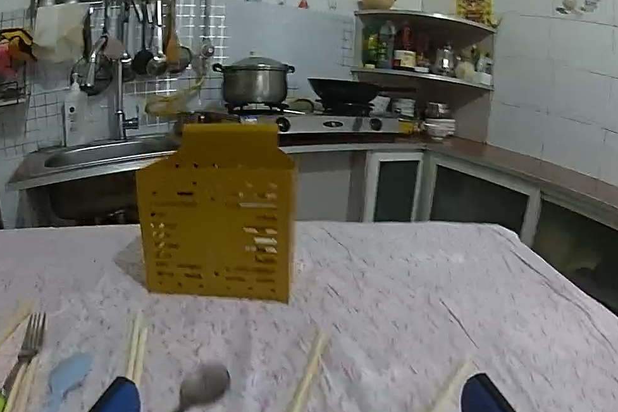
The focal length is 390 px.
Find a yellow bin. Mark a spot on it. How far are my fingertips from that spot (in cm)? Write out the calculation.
Where the fingertips would meet: pixel (301, 371), depth ≈ 12.9 cm
Yellow bin: pixel (219, 224), depth ≈ 35.7 cm
Forward = object depth - fingertip depth = 35.7 - 12.9 = 22.8 cm
Right of the fingertips ≈ -7.5 cm
Down from the fingertips ≈ -7.2 cm
Straight-line distance = √(forward² + right² + down²) = √(22.8² + (-7.5)² + (-7.2)²) = 25.1 cm
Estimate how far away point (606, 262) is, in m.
0.999
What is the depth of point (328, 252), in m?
0.487
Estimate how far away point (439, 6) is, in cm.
180.2
